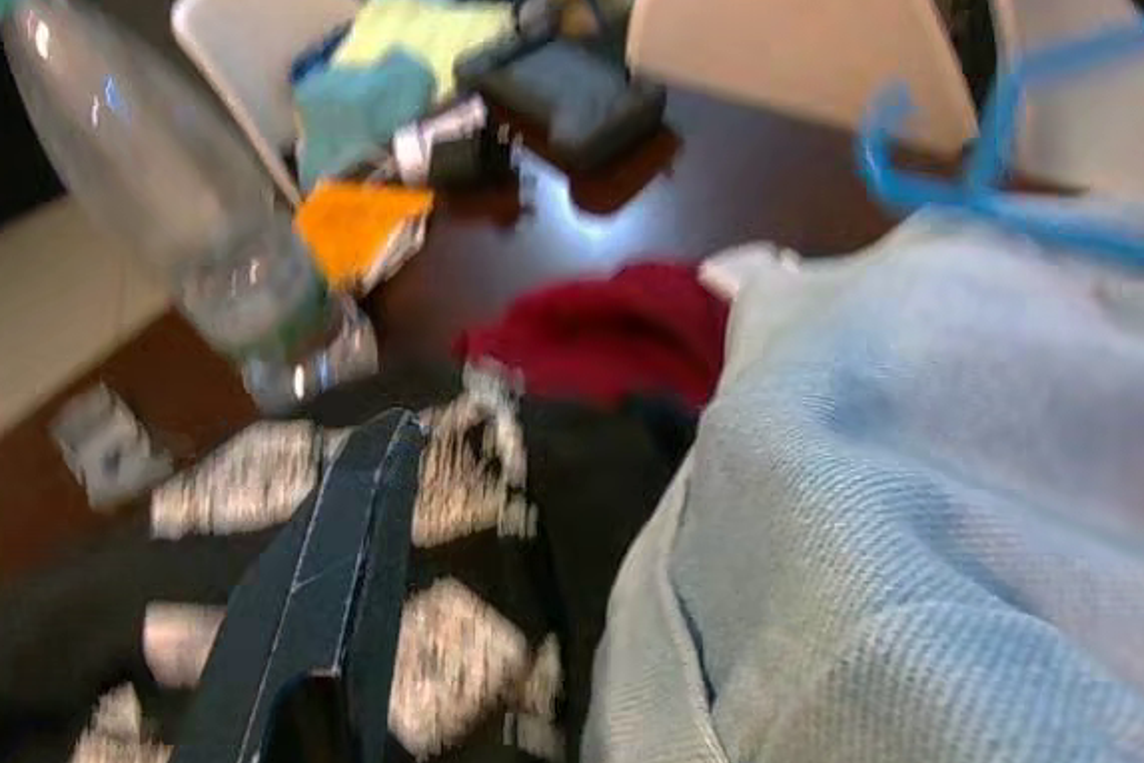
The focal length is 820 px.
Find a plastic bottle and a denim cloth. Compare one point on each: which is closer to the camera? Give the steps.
Plastic bottle: pixel (118, 138), depth: about 34.7 cm
Denim cloth: pixel (881, 600), depth: about 6.6 cm
Compare the depths: 6.6 < 34.7
Closer: denim cloth
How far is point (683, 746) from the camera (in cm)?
8.0
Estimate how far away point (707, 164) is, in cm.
53.5
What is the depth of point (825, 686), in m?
0.066
